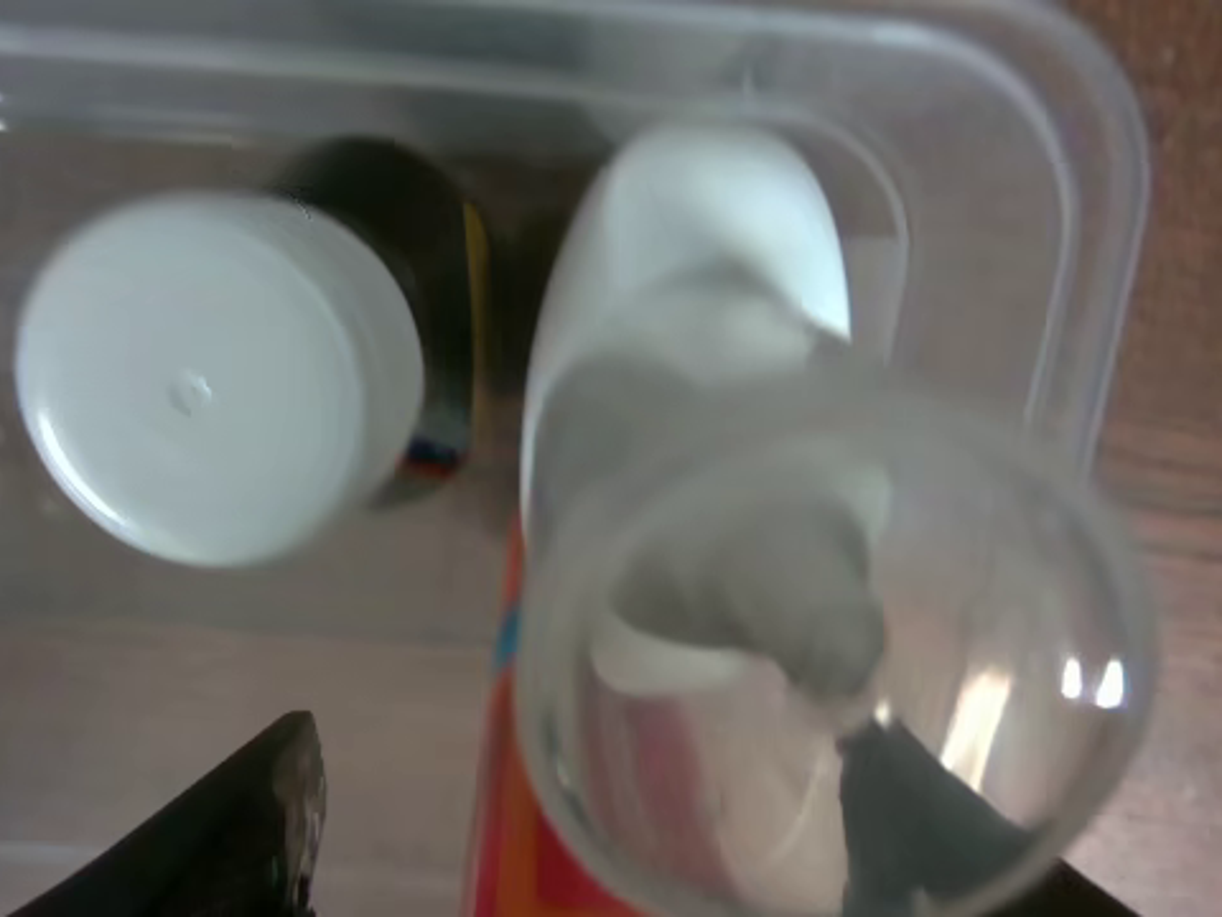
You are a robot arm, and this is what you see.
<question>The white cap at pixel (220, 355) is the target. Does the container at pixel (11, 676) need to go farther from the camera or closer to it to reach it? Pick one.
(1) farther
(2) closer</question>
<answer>(2) closer</answer>
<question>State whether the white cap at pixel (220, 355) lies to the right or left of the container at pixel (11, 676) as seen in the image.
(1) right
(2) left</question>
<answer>(1) right</answer>
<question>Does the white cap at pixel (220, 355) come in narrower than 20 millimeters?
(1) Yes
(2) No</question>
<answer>(2) No</answer>
